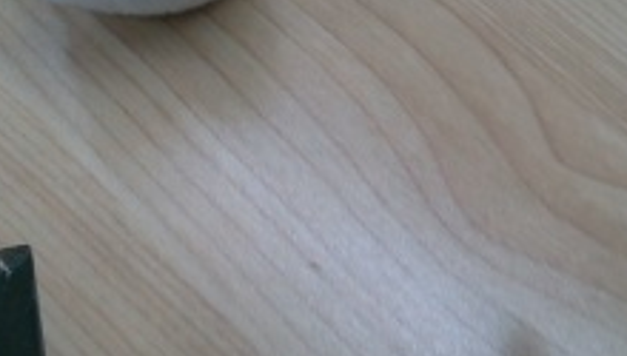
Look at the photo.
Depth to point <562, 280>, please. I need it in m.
0.123
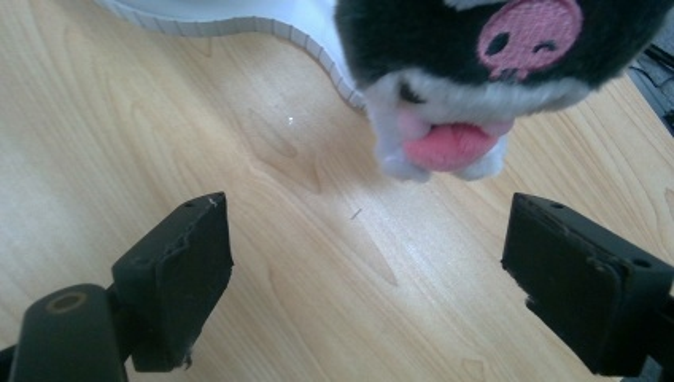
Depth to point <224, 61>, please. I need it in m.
0.198
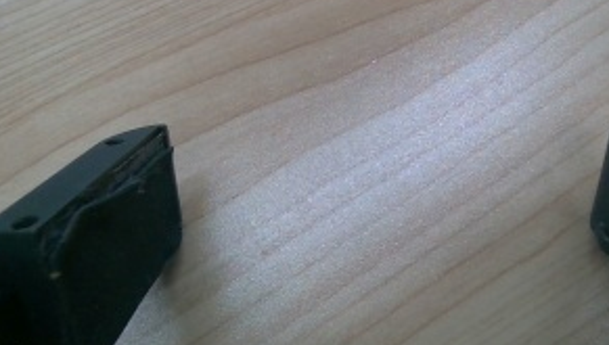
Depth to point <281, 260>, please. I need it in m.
0.128
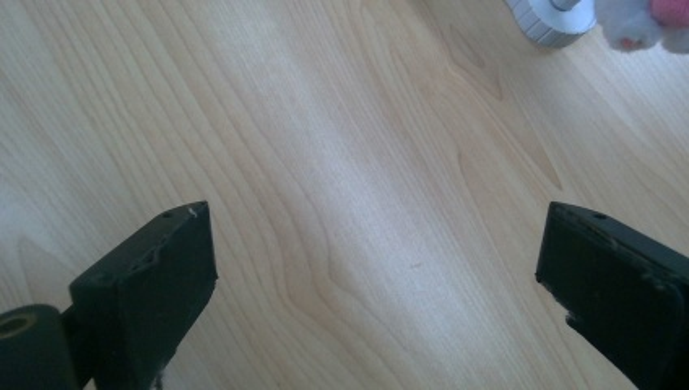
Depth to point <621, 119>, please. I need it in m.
0.253
